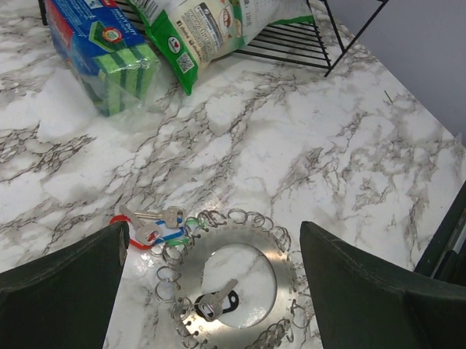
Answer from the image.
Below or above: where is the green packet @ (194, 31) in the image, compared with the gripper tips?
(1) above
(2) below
(1) above

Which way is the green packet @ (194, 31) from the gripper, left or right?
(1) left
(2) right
(1) left

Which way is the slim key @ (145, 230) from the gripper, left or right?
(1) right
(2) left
(2) left

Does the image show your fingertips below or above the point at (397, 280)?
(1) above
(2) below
(1) above

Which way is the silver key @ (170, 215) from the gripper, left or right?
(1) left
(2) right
(1) left

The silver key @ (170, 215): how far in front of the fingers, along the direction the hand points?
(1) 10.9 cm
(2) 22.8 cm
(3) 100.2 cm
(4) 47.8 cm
(1) 10.9 cm

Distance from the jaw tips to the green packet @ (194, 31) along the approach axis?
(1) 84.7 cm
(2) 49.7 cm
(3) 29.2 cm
(3) 29.2 cm

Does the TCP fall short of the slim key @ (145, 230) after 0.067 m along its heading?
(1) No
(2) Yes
(2) Yes

